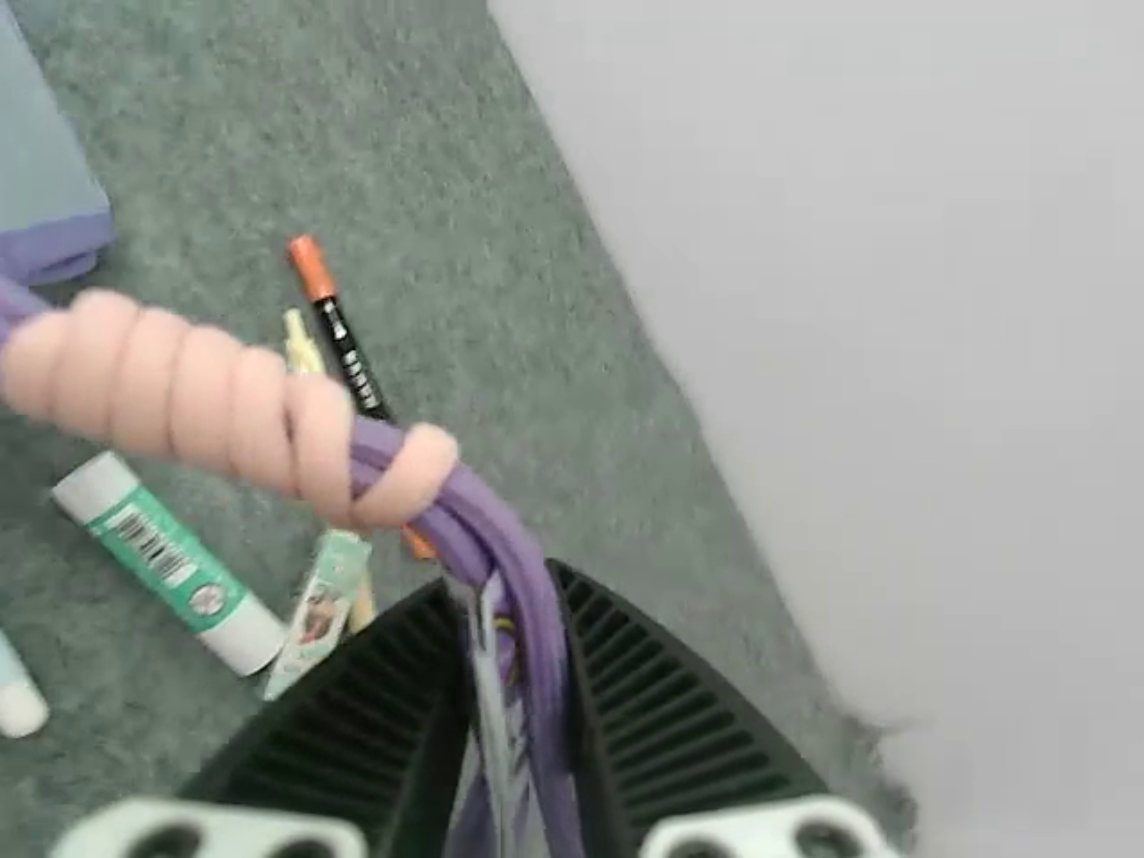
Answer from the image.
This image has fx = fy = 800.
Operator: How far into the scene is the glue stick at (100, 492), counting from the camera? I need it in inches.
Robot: 9.2 in.
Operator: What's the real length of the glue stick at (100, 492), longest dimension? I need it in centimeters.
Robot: 8.3 cm.
